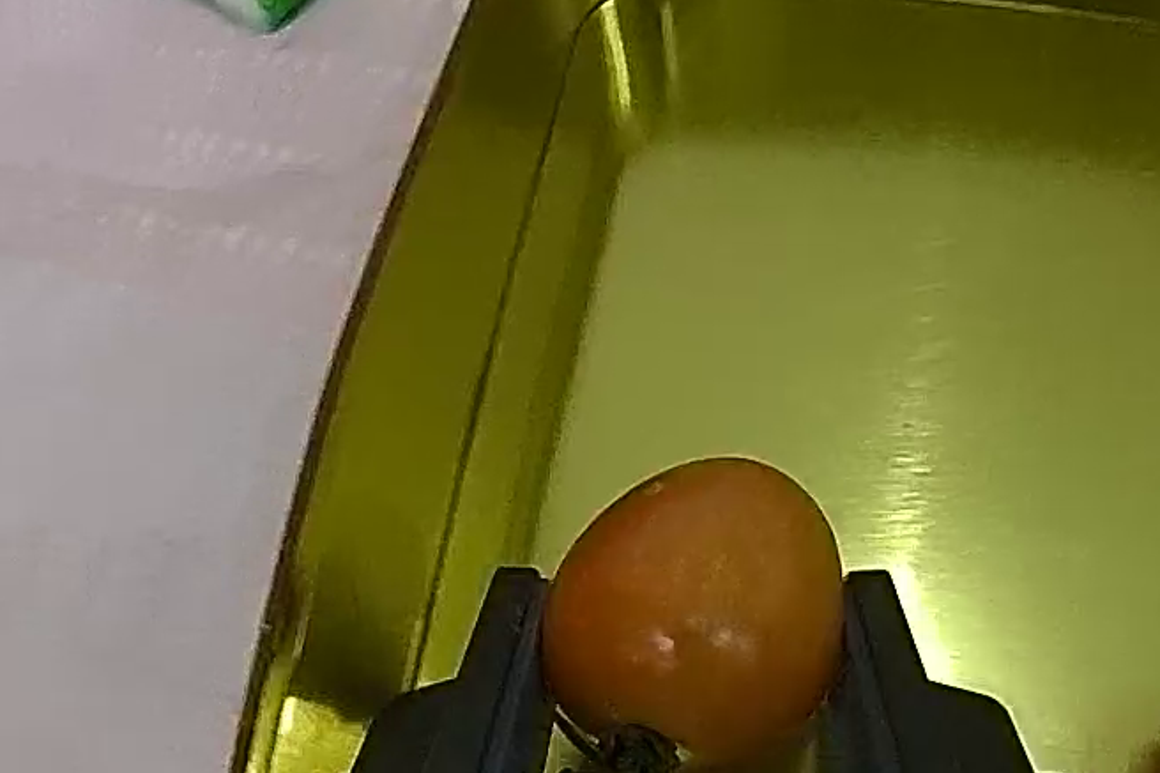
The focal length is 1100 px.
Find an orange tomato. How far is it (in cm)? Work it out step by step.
Pixel: (695, 635)
Edges: (543, 643), (843, 592)
Apparent size = √((843 - 543)² + (643 - 592)²) = 304 px
Actual size ≈ 3.0 cm
Distance = focal length × actual size / apparent size = 1100 × 3.0 / 304 = 10.9 cm
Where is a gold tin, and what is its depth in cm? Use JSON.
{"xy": [1058, 255], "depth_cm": 17.2}
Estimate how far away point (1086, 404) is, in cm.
16.1
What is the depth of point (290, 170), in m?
0.195
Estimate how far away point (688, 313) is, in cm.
17.3
